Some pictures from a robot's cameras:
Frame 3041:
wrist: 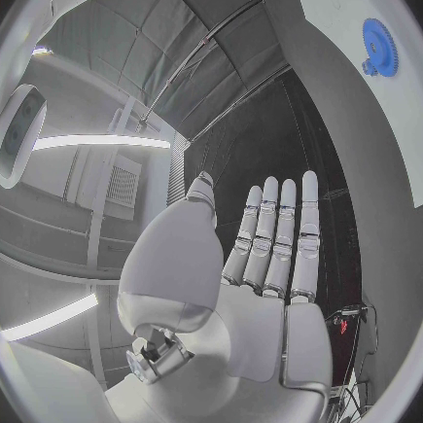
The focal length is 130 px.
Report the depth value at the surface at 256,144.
0.855 metres
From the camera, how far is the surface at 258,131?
0.849 metres
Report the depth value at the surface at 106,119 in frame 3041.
2.008 metres
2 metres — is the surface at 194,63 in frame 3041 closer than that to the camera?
yes
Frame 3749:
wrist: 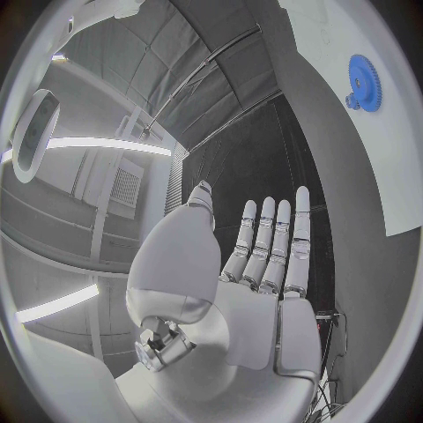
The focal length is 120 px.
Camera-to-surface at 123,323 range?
1.439 metres
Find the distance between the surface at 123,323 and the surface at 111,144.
2.343 metres
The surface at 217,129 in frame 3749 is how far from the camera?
1.282 metres
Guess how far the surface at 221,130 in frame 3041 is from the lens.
1.110 metres
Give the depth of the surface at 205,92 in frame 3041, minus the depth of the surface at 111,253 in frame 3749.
-0.530 metres
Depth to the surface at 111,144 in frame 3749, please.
1.207 metres
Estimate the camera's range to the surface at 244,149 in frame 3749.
0.918 metres
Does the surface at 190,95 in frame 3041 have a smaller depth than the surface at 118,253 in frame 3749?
yes
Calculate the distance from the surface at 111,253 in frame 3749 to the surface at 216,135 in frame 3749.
2.154 metres
